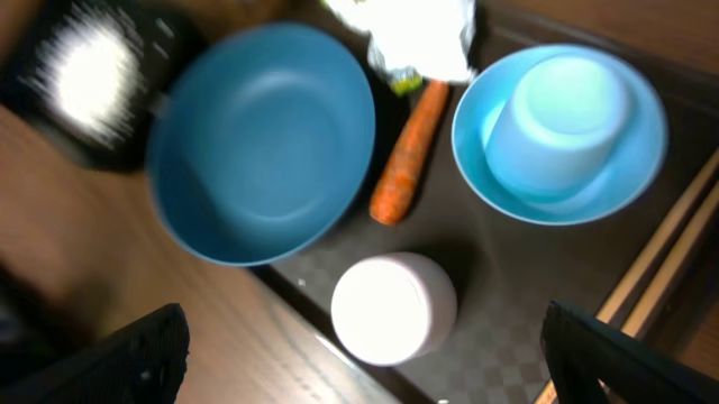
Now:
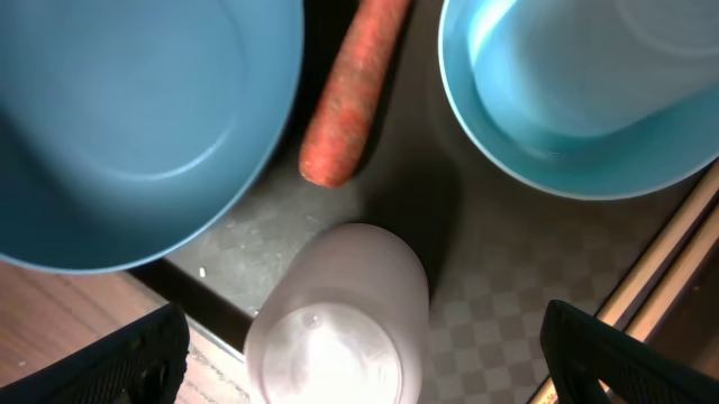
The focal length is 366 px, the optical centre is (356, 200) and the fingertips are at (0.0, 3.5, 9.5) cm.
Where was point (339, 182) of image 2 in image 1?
[394, 220]
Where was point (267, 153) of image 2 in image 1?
[348, 201]
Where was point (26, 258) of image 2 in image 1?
[202, 253]
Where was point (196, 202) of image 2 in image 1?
[300, 231]
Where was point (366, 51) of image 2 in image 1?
[413, 141]
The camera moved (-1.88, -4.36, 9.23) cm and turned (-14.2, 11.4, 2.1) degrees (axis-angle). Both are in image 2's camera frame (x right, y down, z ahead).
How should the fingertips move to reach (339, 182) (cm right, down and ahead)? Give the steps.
Match in image 1: (394, 220)
Lens distortion: small
Corrected for the turn = (394, 220) rotated by (14.2, -11.4, -2.1) degrees = (320, 128)
Parallax in y = 128 - 182 = -54 px
Pixels from centre = 128 - 200 = -72 px
Depth = (focal length * move down - pixels from centre * move ahead) / parallax = (366 * (-4.36) - (-72) * 9.23) / (-54) = (-1595.76 - (-664.56)) / (-54) = -931.2 / (-54) = 17.2 cm
Right of the camera = (x - centre x) * depth / focal length = (339 - 356) * 17.2 / 366 = -0.8 cm
Down from the camera = (y - centre y) * depth / focal length = (182 - 200) * 17.2 / 366 = -0.8 cm
From the fingertips = (right, down, depth) - fingertips = (-0.8, -0.8, 17.2) - (0.0, 3.5, 9.5) = (-0.8, -4.3, 7.7) cm
Would closing now pinch that exact spot? no
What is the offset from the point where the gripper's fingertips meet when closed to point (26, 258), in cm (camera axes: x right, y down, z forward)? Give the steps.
Match in image 1: (202, 253)
Lens distortion: small
Corrected for the turn = (202, 253) rotated by (14.2, -11.4, -2.1) degrees = (109, 170)
Parallax in y = 170 - 258 = -88 px
Pixels from centre = 170 - 200 = -30 px
Depth = (focal length * move down - pixels from centre * move ahead) / parallax = (366 * (-4.36) - (-30) * 9.23) / (-88) = (-1595.76 - (-276.9)) / (-88) = -1318.86 / (-88) = 15.0 cm
Right of the camera ≈ -13.7 cm
Down from the camera ≈ 2.4 cm
From the fingertips = (right, down, depth) - fingertips = (-13.7, 2.4, 15.0) - (0.0, 3.5, 9.5) = (-13.7, -1.1, 5.5) cm
Would closing now pinch that exact spot? no
